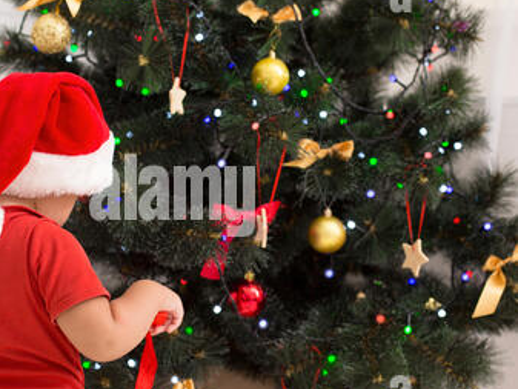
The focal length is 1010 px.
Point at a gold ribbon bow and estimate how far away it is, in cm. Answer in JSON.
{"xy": [317, 152], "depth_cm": 152.8}
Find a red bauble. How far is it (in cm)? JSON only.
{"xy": [249, 297], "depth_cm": 161.0}
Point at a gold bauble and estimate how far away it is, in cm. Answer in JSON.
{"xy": [271, 76], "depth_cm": 144.9}
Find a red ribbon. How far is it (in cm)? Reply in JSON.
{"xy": [148, 365], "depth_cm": 133.0}
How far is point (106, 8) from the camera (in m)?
1.528
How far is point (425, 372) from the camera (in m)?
1.573
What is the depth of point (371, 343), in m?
1.558
